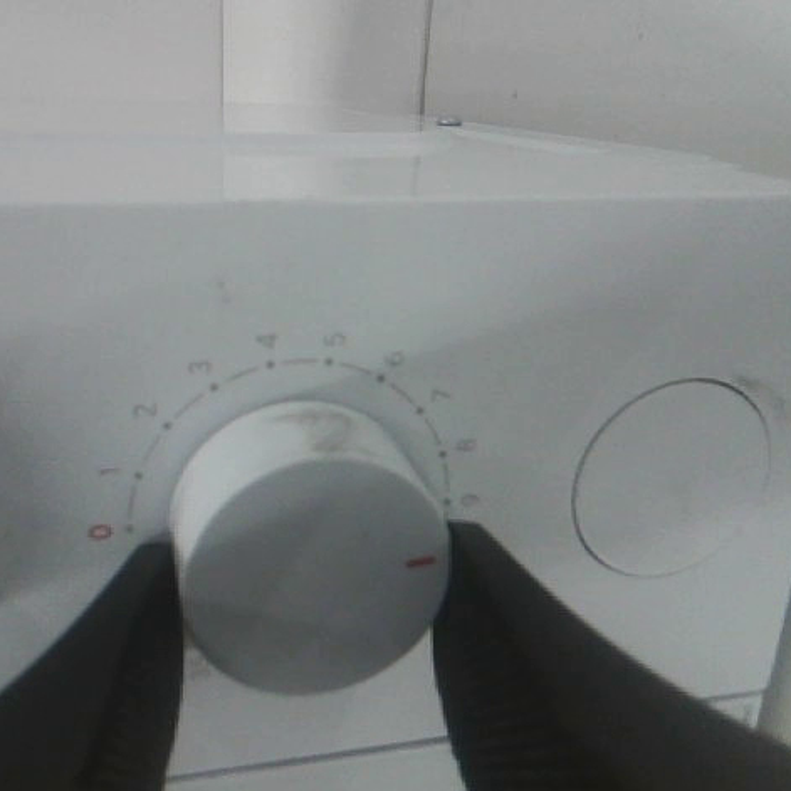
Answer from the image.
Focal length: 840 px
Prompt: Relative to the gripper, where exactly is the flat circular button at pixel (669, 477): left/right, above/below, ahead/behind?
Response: 0.056 m right, 0.015 m up and 0.023 m forward

